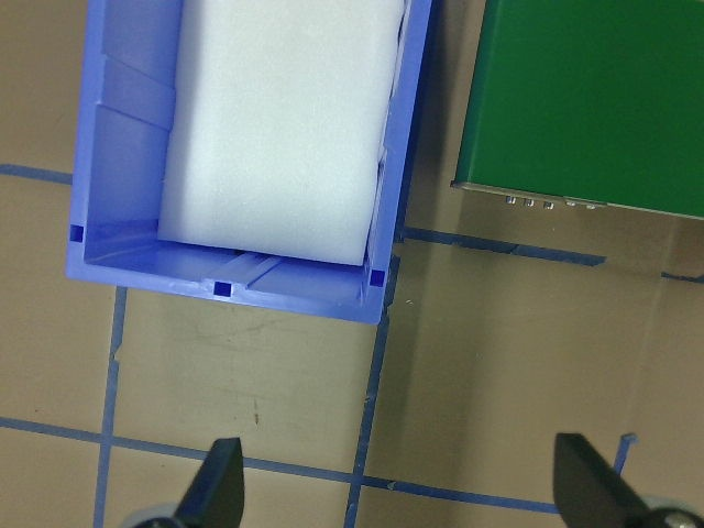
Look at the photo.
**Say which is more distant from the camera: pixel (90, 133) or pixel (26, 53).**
Pixel (26, 53)

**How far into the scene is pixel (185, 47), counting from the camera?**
Approx. 39.4 cm

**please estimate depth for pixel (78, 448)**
Approx. 48.0 cm

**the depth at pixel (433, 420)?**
Approx. 46.4 cm

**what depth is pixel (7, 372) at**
Approx. 47.3 cm

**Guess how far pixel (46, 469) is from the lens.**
Approx. 48.5 cm

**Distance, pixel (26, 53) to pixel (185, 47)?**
Approx. 15.6 cm

